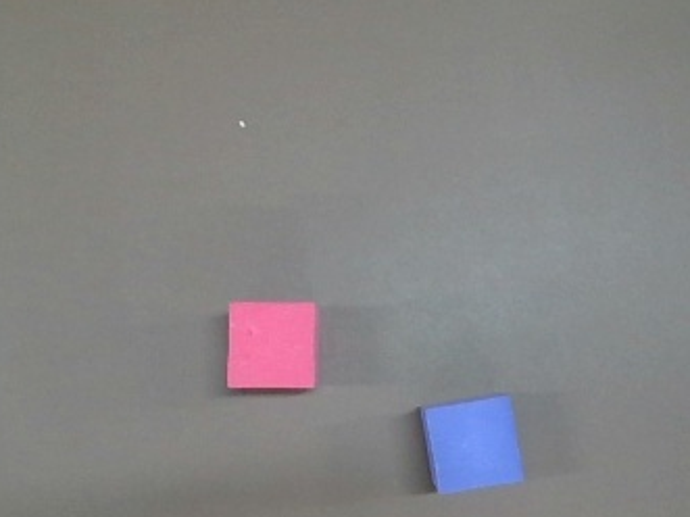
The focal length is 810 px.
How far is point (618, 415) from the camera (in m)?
0.612
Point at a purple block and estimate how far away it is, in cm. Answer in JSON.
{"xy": [474, 453], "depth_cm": 55.3}
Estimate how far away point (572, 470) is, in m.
0.612
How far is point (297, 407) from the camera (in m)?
0.612
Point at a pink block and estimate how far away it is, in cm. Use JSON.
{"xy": [274, 334], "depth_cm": 55.4}
